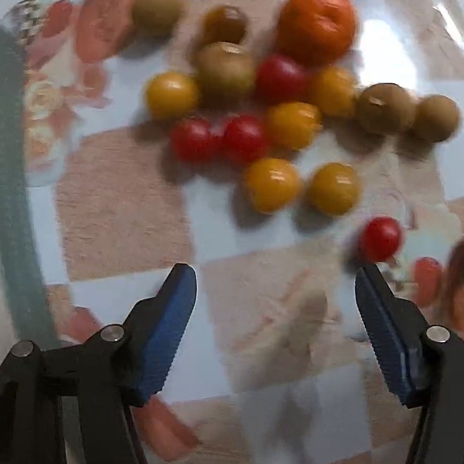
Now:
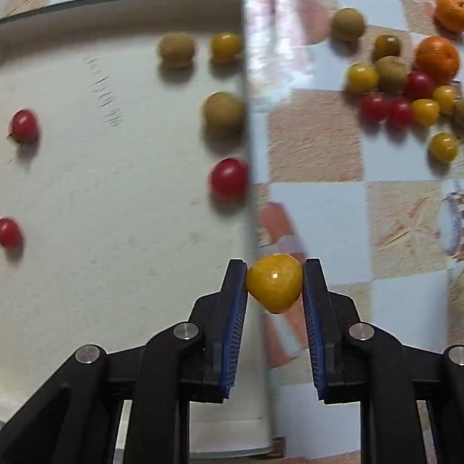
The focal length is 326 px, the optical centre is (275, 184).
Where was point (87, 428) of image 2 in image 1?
on the gripper
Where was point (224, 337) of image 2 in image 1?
on the gripper
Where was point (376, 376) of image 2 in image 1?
on the gripper
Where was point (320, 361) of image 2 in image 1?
on the gripper
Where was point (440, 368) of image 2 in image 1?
on the gripper
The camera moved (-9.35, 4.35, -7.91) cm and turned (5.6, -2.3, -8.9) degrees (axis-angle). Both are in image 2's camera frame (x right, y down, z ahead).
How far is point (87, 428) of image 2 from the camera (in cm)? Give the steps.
In image 1: it moves with the camera, so can't triangulate
Depth ≈ 4.1 cm
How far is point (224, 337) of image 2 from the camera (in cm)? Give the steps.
In image 1: it moves with the camera, so can't triangulate
Depth ≈ 7.5 cm
